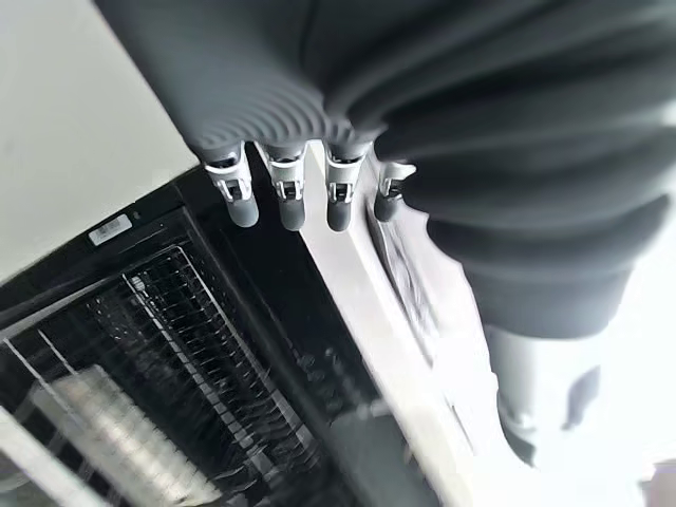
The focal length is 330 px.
how far is the point at (200,319) from the point at (501,92) in real life
Measure in inches. Number only.
17.1
distance from camera to the point at (493,170)? Measure in inches. Number only.
2.5
distance camera the point at (200,319)
Measure in inches. Number only.
16.7
quick q: the point at (149,41) under 5 inches from the cam? Answer yes or no.
yes
distance from camera to the point at (456,429)? Measure in inches. Number only.
15.0
quick check: the point at (92,256) or the point at (501,92) closer to cam?
point at (501,92)
need distance the point at (493,170) to the point at (149,41)
Measure in inches. Number only.
3.0
